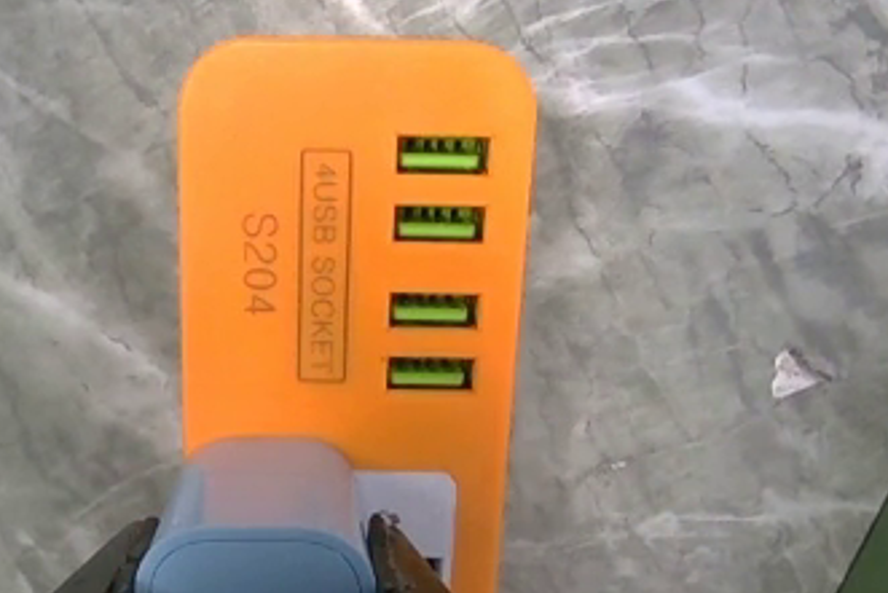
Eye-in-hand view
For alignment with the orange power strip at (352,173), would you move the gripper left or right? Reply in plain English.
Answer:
Easy: right.
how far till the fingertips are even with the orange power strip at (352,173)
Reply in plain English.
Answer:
Close to 36 millimetres.
